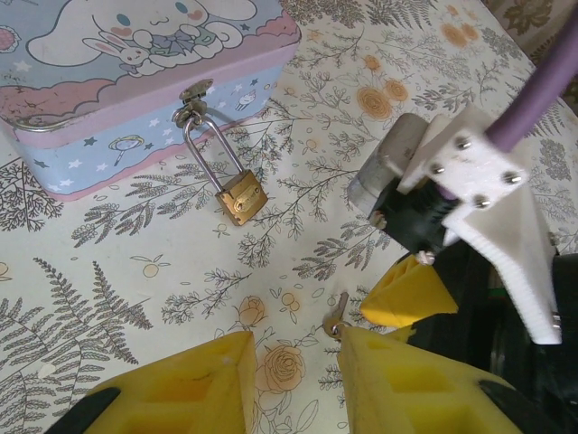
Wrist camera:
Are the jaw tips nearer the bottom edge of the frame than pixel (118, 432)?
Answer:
No.
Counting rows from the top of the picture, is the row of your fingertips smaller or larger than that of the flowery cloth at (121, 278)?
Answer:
Larger.
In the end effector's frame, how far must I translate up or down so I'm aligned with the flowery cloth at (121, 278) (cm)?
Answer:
Down by 4.7cm.
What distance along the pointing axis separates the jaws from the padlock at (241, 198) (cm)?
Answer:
14.1cm.
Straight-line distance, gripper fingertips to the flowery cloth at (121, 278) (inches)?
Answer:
5.7in.
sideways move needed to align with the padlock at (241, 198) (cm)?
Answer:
Left by 3.5cm.
